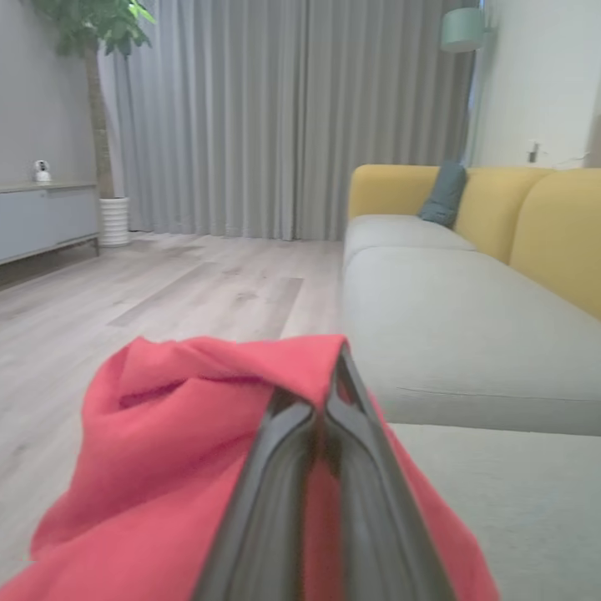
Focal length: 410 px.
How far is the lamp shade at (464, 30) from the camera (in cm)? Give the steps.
Actual span ≈ 27.8 cm
Edges: (441, 30), (484, 30)
Span in pixels = 484 - 441 = 43 px
Distance = focal length · actual span / span in pixels = 410 · 27.8 / 43 = 265.1 cm
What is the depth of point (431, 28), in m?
3.176
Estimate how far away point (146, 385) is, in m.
0.105
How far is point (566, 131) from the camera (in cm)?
178.6
